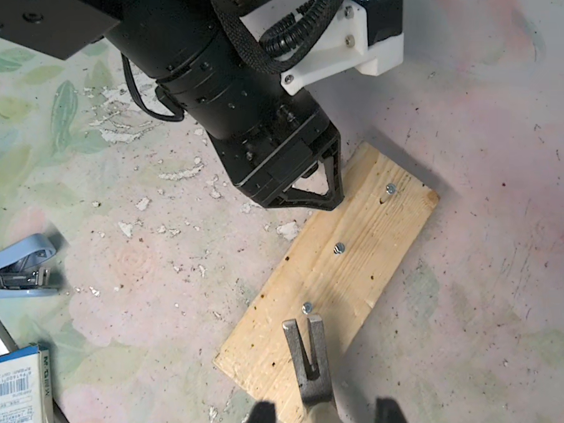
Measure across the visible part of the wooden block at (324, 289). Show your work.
Actual size ≈ 20.1 cm
Edges: (253, 395), (405, 171)
Size in the image = √((405 - 253)² + (395 - 171)²) = 271 px
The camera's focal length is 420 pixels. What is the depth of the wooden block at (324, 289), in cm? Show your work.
Depth = focal length × actual size / size in the image = 420 × 20.1 / 271 = 31.2 cm
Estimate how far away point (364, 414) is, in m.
0.34
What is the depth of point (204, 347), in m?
0.35
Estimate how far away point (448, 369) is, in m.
0.35
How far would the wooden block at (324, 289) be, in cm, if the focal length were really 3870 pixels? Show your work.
Depth = focal length × actual size / size in the image = 3870 × 20.1 / 271 = 287.0 cm
